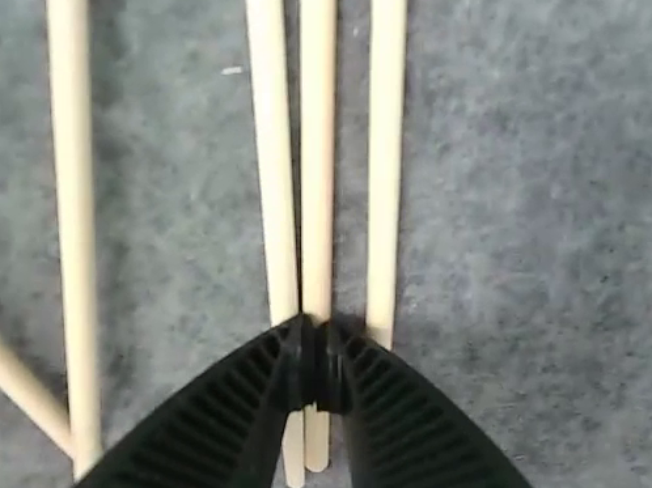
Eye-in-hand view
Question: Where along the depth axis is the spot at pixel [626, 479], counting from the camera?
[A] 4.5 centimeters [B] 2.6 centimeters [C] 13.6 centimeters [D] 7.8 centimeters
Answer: C

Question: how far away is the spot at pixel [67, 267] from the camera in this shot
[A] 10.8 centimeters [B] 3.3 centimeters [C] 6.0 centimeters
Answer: A

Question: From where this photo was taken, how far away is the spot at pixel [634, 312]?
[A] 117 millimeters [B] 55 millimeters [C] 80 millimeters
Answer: A

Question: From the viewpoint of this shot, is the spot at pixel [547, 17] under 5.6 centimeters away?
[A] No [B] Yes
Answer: A

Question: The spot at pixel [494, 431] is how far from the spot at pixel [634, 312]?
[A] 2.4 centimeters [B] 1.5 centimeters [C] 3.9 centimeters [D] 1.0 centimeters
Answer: C

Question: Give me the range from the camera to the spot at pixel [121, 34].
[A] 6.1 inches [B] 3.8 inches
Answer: B

